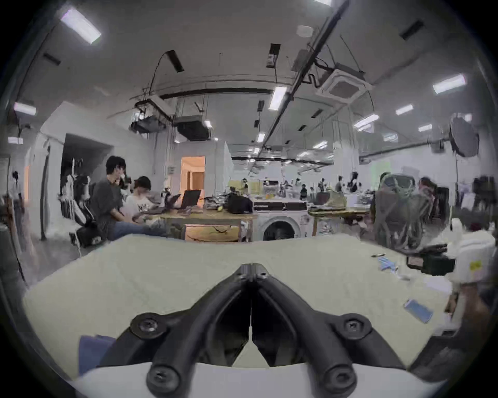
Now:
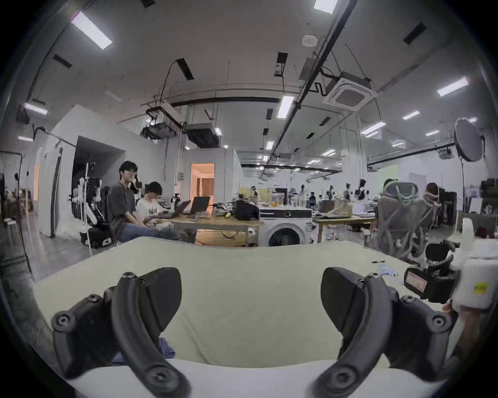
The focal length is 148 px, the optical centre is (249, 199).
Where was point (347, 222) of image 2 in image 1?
[342, 215]
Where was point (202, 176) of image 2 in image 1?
[192, 169]
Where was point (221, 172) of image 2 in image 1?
[211, 165]
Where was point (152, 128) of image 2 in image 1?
[141, 122]
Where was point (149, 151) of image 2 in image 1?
[137, 145]
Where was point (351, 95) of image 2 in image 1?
[344, 87]
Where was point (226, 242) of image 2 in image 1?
[218, 236]
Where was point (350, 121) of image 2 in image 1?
[342, 114]
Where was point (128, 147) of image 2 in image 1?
[116, 142]
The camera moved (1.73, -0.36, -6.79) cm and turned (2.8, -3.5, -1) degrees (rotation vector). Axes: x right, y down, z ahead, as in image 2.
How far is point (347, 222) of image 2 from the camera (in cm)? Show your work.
Same point in image 1: (342, 215)
Lens distortion: too large to triangulate
Estimated depth ≈ 148.3 cm
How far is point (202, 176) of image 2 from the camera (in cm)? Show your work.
Same point in image 1: (192, 169)
Lens distortion: small
Corrected for the turn = (192, 169) rotated by (-2.8, 3.5, 1) degrees = (203, 176)
Shift in x = 203 - 202 = 1 px, too small to triangulate
Estimated depth ≈ 656.1 cm
